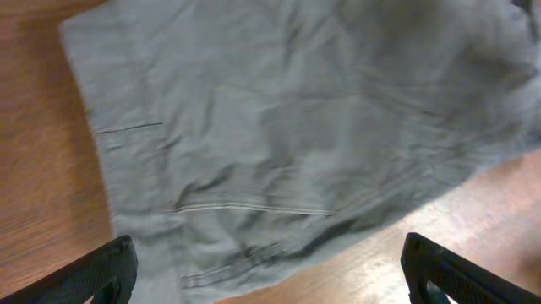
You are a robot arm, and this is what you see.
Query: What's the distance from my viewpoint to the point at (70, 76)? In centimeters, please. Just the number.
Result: 22.7
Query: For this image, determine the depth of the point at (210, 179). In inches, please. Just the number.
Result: 8.6
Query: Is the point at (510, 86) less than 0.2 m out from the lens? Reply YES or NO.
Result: NO.
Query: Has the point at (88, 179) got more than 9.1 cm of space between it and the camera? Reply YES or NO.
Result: YES.
